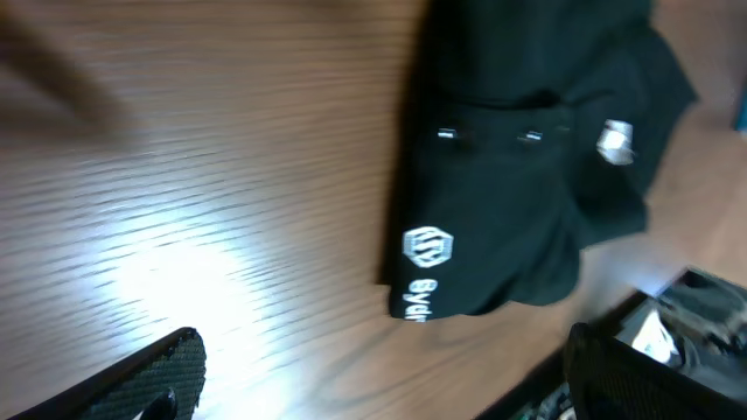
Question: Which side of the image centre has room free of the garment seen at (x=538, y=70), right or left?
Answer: Left

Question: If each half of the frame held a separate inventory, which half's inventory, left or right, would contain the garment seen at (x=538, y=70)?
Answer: Right

